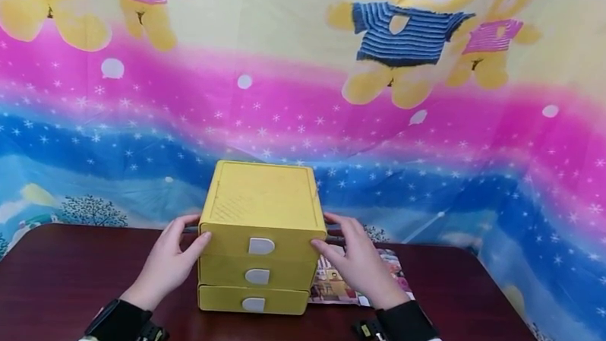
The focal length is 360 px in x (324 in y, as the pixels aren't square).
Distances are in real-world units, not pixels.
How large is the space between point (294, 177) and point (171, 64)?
30.1 cm

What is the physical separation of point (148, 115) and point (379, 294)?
53.3 cm

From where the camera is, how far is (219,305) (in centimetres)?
60.6

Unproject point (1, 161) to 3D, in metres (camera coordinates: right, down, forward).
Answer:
(-0.586, -0.019, 0.653)

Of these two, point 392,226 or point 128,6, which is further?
point 392,226

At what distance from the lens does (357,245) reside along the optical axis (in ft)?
1.73

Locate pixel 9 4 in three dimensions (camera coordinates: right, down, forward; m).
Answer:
(-0.449, -0.284, 0.511)

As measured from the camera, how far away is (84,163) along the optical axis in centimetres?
67.1

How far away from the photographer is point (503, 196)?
2.803ft

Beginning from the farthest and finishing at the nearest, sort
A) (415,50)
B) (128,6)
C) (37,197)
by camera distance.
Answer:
(37,197) > (415,50) > (128,6)

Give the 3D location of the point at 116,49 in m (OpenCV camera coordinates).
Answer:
(-0.326, -0.236, 0.601)

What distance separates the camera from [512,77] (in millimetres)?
717

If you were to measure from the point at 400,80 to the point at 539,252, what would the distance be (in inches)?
17.37

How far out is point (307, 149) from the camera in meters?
0.73

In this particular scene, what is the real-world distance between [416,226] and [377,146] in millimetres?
251

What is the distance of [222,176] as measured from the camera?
0.62 m

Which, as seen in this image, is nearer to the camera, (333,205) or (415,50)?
(415,50)

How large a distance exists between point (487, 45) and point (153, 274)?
699 mm

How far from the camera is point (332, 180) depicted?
0.78 meters

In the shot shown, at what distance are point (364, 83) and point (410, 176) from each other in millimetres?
279

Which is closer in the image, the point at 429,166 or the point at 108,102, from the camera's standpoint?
the point at 108,102

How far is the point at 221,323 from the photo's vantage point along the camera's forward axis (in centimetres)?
61.4

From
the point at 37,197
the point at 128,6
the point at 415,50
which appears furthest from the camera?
the point at 37,197
